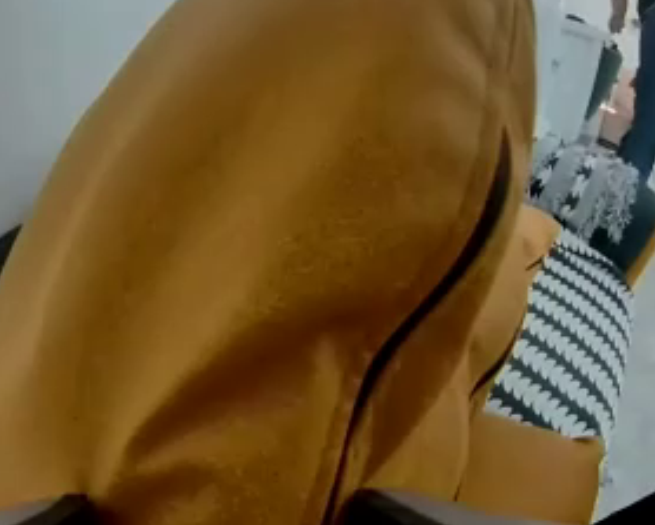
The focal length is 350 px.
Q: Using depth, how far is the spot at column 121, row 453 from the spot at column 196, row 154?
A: 6.9 centimetres
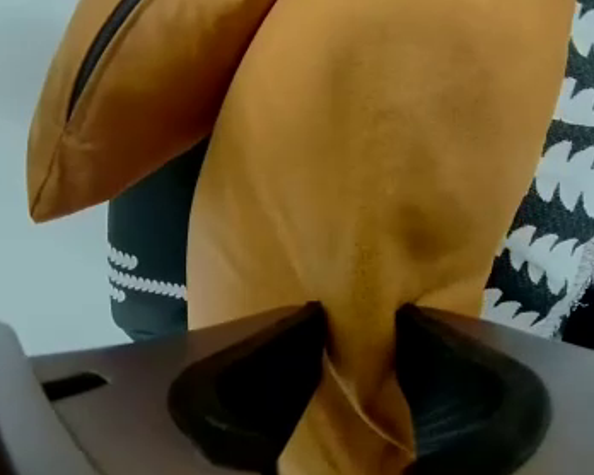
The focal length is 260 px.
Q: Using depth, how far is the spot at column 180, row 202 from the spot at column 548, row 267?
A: 62.7 centimetres
